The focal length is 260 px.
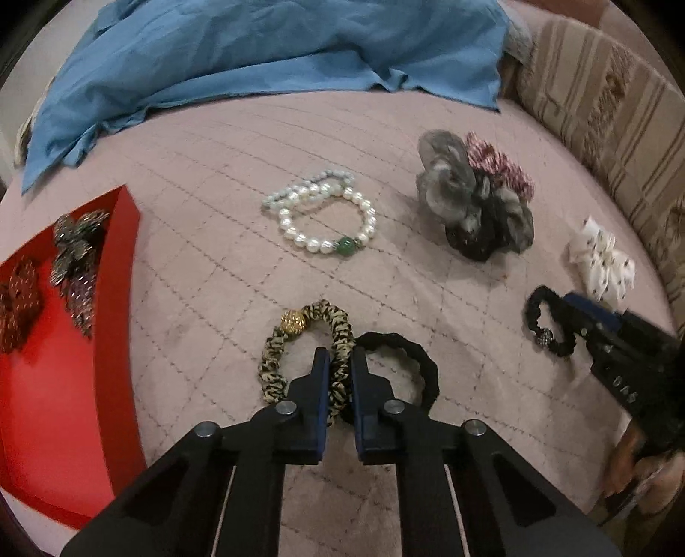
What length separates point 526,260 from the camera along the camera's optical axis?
0.179m

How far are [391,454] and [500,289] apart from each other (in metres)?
0.149

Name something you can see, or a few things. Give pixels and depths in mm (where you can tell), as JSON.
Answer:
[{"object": "plain black hair tie", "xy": [407, 364]}, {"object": "pink quilted bedcover", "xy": [213, 279], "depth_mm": 151}, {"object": "red tray", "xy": [64, 406]}, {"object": "pearl bracelets", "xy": [325, 214]}, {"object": "leopard-print hair tie", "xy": [299, 342]}]

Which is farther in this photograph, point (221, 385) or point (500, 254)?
point (500, 254)

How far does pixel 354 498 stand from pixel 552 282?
0.712 feet

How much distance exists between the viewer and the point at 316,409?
3.11 inches

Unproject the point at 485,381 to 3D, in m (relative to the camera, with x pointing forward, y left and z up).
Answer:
(0.130, -0.085, -0.056)

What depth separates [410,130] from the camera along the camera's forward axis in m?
0.258

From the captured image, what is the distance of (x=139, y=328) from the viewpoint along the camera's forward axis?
128 millimetres

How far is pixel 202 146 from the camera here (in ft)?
0.724

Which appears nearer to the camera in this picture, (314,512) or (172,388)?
(314,512)

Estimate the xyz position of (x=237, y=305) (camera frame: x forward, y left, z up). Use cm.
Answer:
(14.4, 5.9, -1.1)

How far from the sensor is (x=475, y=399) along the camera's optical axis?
12.5 centimetres

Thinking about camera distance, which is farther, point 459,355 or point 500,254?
point 500,254

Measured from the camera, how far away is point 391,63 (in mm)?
338

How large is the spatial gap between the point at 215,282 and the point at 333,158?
5.83 inches

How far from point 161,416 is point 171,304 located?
69 mm

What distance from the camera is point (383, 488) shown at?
100 mm
